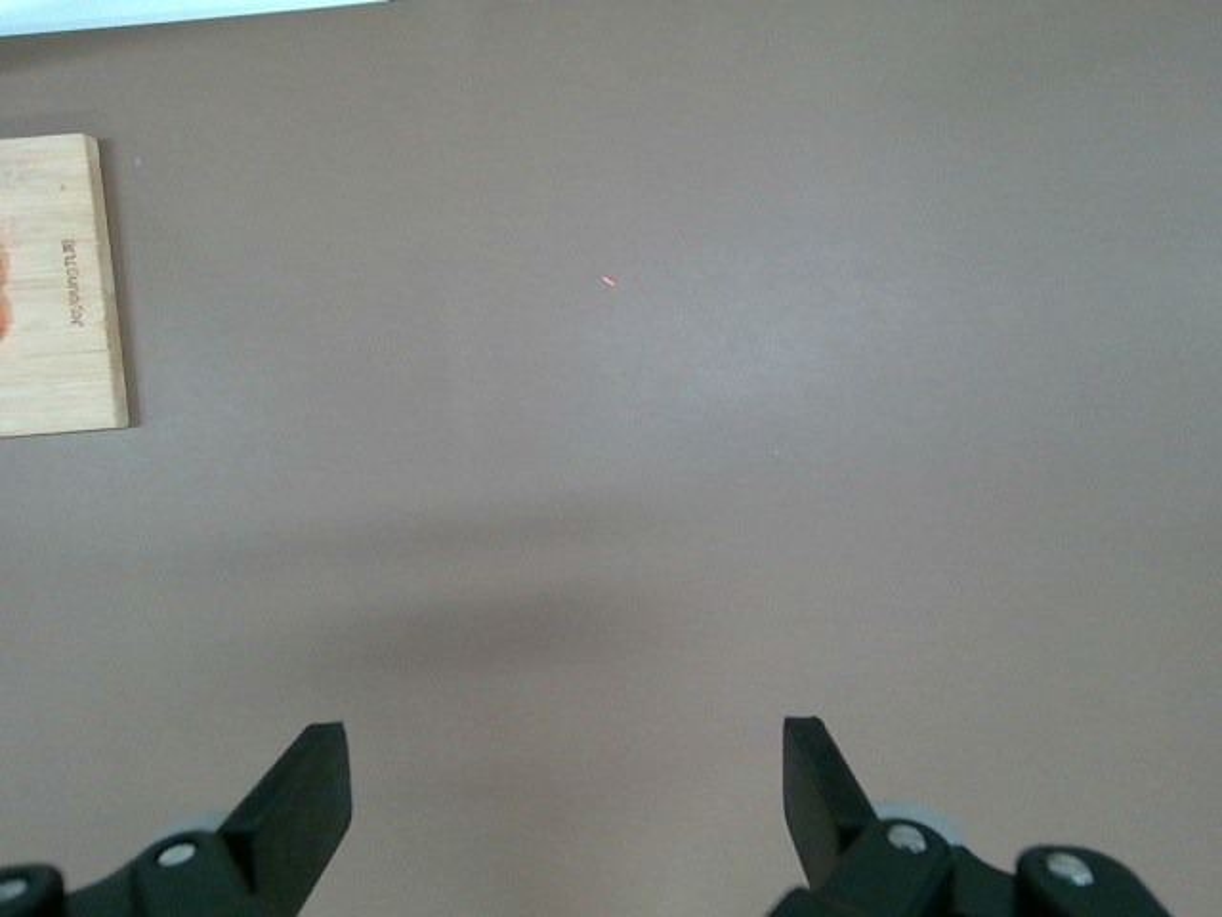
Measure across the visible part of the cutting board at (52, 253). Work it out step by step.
Physical size ~ 23.6 cm
Endpoints: (45, 138), (64, 430)
Apparent size = sqrt((64 - 45)**2 + (430 - 138)**2) = 293 px
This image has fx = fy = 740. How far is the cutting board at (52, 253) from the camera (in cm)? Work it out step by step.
Distance from the camera = focal length * physical size / apparent size = 740 * 23.6 / 293 = 59.6 cm
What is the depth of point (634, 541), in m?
0.615
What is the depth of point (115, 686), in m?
0.633
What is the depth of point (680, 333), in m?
0.604
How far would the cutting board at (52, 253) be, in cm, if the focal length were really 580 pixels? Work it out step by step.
Distance from the camera = focal length * physical size / apparent size = 580 * 23.6 / 293 = 46.7 cm
